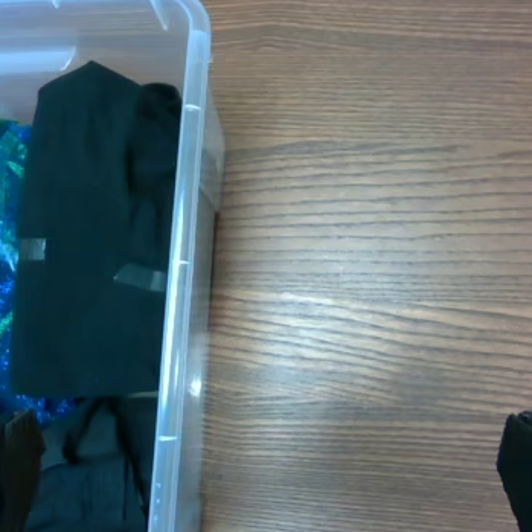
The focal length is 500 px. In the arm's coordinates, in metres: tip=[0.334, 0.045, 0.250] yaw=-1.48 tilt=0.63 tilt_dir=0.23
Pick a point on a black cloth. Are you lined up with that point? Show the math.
Black cloth: at (99, 171)
Spot straight below the gripper: (310, 375)
Gap right in the picture ≈ -0.121 m
Gap up in the picture ≈ 0.122 m
Picture right, in the arm's axes = (cos(yaw), sin(yaw)) = (cos(-1.48), sin(-1.48)) = (0.091, -0.996)
Picture up, in the arm's axes = (-sin(yaw), cos(yaw)) = (0.996, 0.091)
Move = gap right * picture right + gap up * picture up = -0.121 * (0.091, -0.996) + 0.122 * (0.996, 0.091) = (0.111, 0.132) m
Target = tip + move = (0.334, 0.045) + (0.111, 0.132) = (0.445, 0.177) m
Distance to move = sqrt(0.111^2 + 0.132^2) = 0.172 m
Lined up (within 0.02 m)? 0.172 >= 0.02, so no
